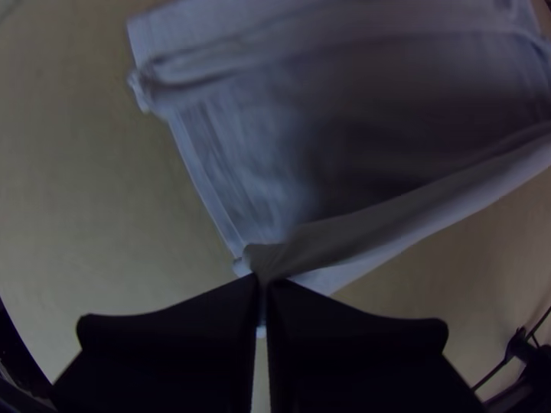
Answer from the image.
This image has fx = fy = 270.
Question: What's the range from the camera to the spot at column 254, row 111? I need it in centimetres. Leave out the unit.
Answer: 17.8

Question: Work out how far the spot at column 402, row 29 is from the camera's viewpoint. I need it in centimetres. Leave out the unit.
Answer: 17.4

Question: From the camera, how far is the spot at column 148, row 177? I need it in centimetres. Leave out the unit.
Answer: 17.9

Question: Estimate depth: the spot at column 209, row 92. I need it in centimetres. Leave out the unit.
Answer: 17.4

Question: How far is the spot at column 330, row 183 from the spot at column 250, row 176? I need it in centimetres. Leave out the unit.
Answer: 5.6

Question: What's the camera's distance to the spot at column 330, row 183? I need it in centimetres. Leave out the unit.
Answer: 18.5

